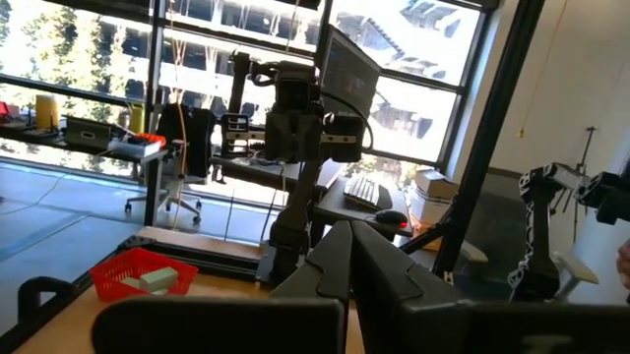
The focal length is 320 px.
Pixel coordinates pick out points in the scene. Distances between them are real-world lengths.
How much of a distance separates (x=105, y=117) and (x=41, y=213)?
1.152 meters

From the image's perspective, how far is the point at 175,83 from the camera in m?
3.309

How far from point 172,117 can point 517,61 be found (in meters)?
2.695

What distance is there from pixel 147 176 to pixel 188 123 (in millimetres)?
670

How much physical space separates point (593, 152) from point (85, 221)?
467.7 cm

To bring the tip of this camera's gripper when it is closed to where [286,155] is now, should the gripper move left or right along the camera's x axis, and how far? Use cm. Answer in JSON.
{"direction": "left", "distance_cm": 5.1}

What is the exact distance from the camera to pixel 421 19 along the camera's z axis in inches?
130.79

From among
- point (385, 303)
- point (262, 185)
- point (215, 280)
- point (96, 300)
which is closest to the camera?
point (385, 303)

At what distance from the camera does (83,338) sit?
49.7cm

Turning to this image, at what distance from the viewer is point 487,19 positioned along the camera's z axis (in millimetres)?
3237

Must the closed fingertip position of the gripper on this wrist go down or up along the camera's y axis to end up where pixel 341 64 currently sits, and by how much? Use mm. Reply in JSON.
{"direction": "up", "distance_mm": 409}

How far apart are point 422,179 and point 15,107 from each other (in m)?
3.630

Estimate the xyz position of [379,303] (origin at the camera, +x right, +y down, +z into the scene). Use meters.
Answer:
(0.013, 0.027, 0.069)

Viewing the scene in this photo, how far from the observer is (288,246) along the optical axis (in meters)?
0.722

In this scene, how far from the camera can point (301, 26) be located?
10.795 ft

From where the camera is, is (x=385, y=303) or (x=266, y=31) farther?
(x=266, y=31)

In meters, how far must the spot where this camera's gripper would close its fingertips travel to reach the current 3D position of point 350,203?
1.189

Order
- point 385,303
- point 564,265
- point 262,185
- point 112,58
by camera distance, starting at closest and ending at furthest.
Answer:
point 385,303 → point 262,185 → point 564,265 → point 112,58

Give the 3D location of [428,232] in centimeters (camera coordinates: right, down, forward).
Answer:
(25.6, 12.1, 73.4)

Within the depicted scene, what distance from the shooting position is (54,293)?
1.847 feet

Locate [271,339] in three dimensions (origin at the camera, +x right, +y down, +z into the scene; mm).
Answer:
(-5, 18, 36)

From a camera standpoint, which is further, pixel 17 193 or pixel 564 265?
pixel 17 193

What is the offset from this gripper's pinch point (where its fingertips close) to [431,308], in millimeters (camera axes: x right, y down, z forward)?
(6, -1, -64)

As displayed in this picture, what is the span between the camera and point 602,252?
275.7 centimetres

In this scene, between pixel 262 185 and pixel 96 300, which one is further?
pixel 262 185

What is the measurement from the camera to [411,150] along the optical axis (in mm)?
3659

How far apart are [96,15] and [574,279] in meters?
4.249
